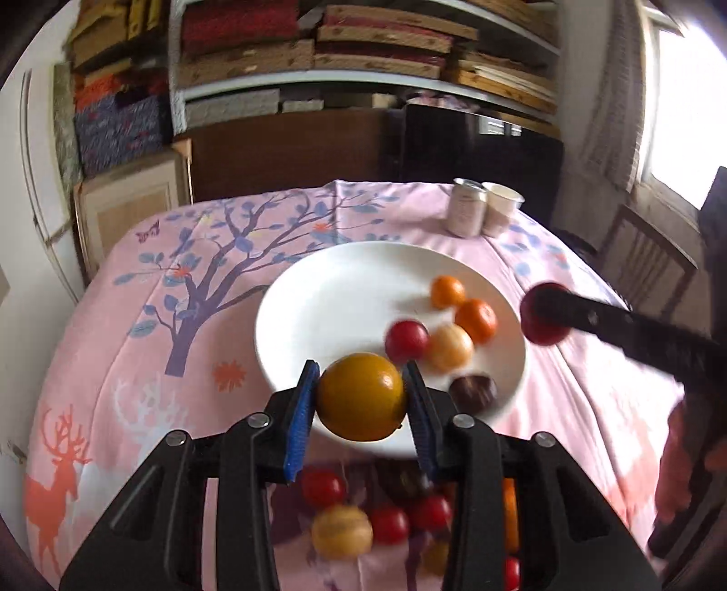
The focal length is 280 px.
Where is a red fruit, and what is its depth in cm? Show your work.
Pixel: (406, 338)
Endpoints: (385, 349), (428, 333)
Size in pixels = sqrt((428 - 385)^2 + (349 - 333)^2) = 46 px
Real size ≈ 3.9 cm
Distance = focal length * real size / size in pixels = 280 * 3.9 / 46 = 23.7 cm
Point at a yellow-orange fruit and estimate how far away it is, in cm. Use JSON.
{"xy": [361, 396], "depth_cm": 9.9}
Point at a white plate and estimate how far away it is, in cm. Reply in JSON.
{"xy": [318, 309], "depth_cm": 28.9}
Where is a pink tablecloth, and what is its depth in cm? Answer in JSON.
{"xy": [159, 341], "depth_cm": 24.9}
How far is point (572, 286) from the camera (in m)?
0.345
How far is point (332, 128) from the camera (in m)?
0.961
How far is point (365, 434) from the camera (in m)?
0.099
